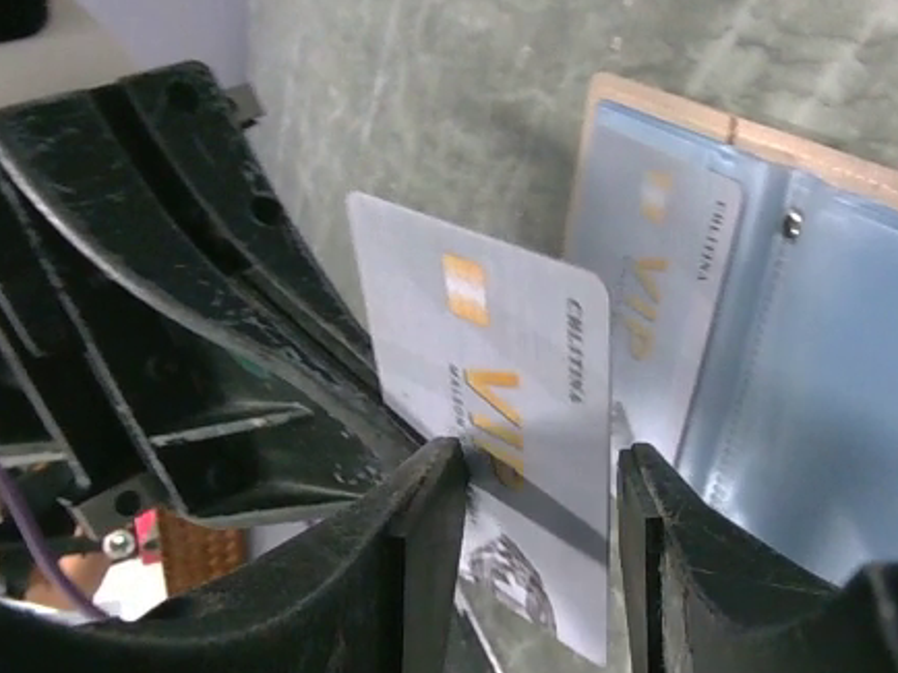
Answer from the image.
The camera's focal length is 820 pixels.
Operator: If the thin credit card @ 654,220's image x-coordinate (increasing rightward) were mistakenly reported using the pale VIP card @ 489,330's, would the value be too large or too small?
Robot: too small
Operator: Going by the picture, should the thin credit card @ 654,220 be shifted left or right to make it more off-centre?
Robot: right
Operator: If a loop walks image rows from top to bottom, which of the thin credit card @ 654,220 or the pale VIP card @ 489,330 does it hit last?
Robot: the pale VIP card
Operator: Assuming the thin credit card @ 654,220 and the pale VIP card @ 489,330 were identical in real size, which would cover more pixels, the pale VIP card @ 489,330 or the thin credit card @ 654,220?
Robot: the pale VIP card
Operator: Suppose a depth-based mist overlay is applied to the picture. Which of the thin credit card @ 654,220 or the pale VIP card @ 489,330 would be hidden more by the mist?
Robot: the thin credit card
